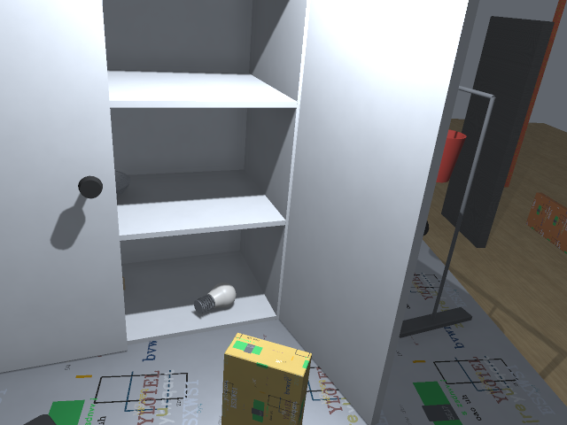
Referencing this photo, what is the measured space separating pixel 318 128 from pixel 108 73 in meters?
0.352

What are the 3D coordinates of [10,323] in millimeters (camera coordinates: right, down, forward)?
(-364, 148, 618)

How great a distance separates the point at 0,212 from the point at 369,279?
45.2cm

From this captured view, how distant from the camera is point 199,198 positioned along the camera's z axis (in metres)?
0.770

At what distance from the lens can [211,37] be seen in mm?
788

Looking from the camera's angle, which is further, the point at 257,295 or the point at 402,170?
the point at 257,295

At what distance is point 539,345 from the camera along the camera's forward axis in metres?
1.874

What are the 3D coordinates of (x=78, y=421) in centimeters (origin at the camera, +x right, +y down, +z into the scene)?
(-26.0, 26.4, 58.8)

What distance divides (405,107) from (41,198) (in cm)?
43.8

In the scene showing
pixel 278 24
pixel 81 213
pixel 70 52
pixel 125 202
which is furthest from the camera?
pixel 125 202

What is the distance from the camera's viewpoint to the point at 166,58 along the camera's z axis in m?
0.777

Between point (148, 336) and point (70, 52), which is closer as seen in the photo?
point (70, 52)

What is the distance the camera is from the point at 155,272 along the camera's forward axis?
891mm

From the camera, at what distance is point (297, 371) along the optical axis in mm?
469

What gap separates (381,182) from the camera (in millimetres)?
526

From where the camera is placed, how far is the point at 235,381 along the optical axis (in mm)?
495

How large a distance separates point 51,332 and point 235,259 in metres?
0.389
